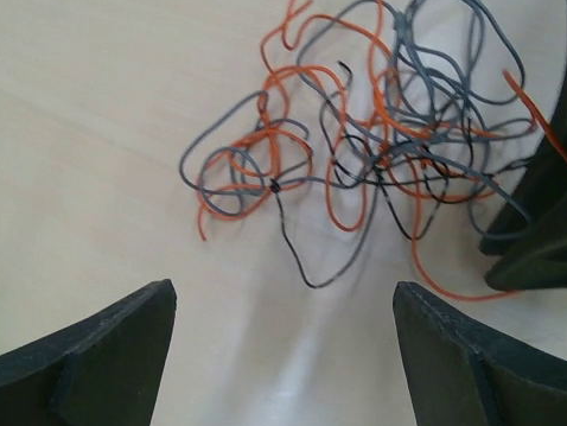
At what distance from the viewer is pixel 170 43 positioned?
0.873ft

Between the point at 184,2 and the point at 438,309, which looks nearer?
the point at 438,309

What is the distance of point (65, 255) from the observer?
0.25 metres

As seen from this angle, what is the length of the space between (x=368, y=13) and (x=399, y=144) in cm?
7.4

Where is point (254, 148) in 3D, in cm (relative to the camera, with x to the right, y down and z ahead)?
(-1.5, -3.3, 24.6)

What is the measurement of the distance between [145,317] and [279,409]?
0.12 m

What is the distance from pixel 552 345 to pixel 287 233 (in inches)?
5.29

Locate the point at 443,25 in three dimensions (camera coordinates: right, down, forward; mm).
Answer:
(82, -96, 241)

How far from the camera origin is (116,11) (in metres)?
0.28

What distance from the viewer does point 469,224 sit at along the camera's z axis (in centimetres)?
22.0

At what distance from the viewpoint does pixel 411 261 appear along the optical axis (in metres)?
0.22

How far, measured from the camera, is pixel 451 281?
0.709 ft

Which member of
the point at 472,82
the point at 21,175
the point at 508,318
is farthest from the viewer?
the point at 21,175

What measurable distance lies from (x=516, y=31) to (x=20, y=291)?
0.962 feet

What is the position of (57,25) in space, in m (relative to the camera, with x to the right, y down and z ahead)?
(-0.132, -0.109, 0.281)

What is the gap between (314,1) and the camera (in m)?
0.26

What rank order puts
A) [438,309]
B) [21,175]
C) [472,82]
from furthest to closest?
[21,175], [472,82], [438,309]

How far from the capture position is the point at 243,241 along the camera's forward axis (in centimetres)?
23.7

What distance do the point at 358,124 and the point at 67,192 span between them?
16.2 cm

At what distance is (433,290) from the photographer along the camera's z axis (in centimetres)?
21.7

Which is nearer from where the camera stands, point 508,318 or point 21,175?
point 508,318

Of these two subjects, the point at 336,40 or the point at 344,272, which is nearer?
the point at 344,272

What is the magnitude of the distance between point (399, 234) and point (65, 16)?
230 mm
